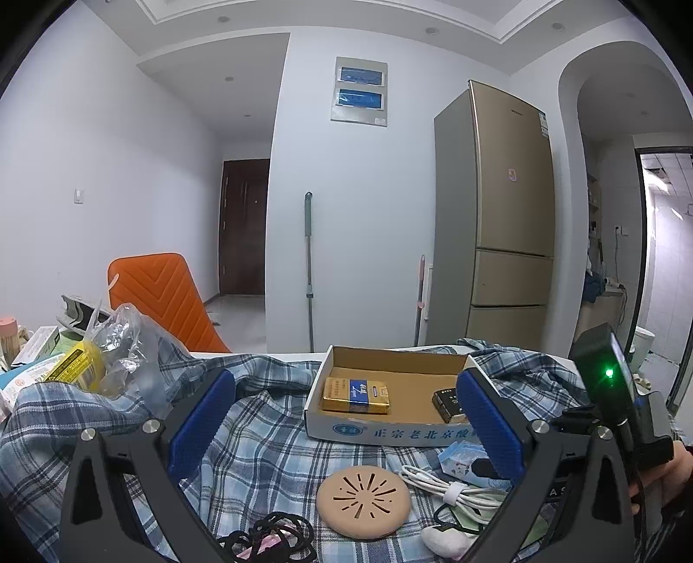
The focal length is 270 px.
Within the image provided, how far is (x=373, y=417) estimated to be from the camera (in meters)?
0.32

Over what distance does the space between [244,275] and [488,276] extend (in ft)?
12.09

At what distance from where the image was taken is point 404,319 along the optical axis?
61.58 inches

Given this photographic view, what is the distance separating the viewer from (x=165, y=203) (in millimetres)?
2134

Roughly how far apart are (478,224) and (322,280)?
2.822 feet

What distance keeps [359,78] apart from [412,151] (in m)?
0.59

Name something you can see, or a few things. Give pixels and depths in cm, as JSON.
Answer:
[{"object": "fridge", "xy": [506, 225], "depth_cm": 100.1}, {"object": "orange chair", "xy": [169, 299], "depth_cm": 75.8}, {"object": "box", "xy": [390, 433], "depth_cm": 25.4}]

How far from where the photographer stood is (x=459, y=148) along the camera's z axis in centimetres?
109.1

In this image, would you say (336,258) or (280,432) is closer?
(280,432)

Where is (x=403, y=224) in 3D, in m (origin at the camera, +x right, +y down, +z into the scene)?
(0.321, -0.381, 1.458)

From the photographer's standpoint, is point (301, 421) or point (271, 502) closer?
point (271, 502)

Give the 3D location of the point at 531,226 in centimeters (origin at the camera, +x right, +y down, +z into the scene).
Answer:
(87.6, -31.2, 101.3)

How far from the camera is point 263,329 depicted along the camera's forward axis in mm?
2731

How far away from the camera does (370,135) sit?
1335mm

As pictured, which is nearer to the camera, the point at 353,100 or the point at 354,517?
the point at 354,517

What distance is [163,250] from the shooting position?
7.201ft

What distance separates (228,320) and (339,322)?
195.6cm

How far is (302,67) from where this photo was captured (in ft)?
3.89
